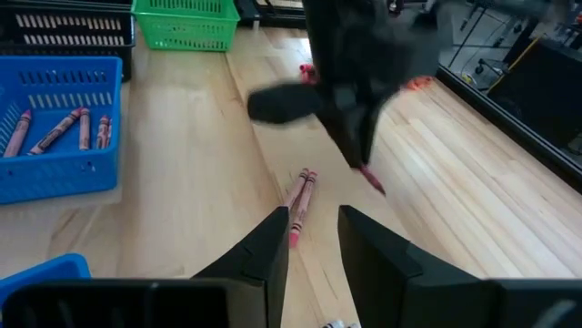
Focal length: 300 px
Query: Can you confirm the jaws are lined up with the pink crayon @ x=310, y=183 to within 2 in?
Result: Nope.
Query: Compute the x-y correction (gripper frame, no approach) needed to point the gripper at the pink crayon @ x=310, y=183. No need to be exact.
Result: 0.01 m right and 0.07 m down.
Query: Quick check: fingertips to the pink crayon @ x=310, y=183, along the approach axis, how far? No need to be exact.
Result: Approximately 0.18 m.
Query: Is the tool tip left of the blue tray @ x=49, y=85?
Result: Nope.
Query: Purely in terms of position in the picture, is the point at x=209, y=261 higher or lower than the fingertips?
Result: Lower.
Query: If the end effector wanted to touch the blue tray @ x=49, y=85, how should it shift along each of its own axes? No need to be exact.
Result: 0.26 m left, 0.03 m up and 0.22 m forward.
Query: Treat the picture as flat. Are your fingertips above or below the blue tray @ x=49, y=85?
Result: Below.
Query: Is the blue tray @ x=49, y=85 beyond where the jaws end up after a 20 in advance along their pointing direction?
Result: Nope.
